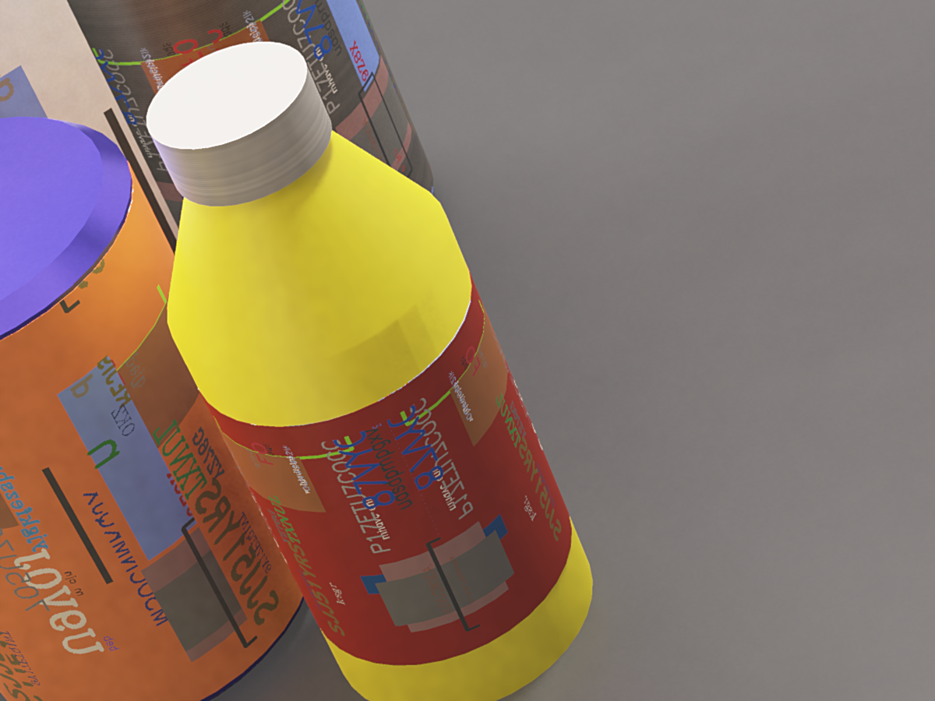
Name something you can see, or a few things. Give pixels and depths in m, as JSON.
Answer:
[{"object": "bottle", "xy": [362, 391], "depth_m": 0.502}]

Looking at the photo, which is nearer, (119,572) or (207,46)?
(119,572)

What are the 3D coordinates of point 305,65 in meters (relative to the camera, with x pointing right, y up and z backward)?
(-0.028, 0.050, -0.492)

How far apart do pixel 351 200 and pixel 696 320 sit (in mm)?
144

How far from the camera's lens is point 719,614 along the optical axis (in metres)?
0.552

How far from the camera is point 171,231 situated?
2.084ft

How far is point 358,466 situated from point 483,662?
0.057 meters

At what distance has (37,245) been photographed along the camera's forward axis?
521mm

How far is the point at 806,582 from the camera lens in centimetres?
55.1

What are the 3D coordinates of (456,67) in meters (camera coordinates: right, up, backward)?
(-0.003, 0.073, -0.727)

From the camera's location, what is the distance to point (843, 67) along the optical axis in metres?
0.674

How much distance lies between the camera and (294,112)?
0.485 m

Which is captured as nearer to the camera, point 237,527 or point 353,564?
point 353,564

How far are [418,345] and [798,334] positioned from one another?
130 mm

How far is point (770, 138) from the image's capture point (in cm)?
66.2

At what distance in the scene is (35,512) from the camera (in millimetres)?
535

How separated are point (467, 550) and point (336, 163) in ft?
0.267

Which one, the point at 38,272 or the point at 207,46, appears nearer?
the point at 38,272
